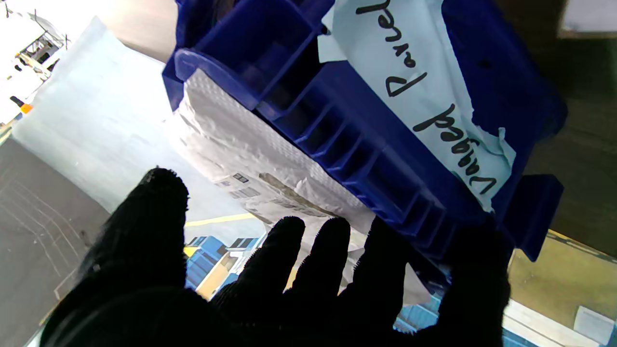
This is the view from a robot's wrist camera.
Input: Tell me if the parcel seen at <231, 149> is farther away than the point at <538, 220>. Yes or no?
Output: No
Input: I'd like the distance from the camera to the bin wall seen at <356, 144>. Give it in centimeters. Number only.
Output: 9.8
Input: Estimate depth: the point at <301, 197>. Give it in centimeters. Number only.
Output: 12.4
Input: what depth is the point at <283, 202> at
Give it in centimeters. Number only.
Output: 13.5
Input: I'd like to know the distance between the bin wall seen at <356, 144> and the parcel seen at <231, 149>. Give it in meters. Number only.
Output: 0.053
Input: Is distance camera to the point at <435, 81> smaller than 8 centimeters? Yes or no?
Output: No
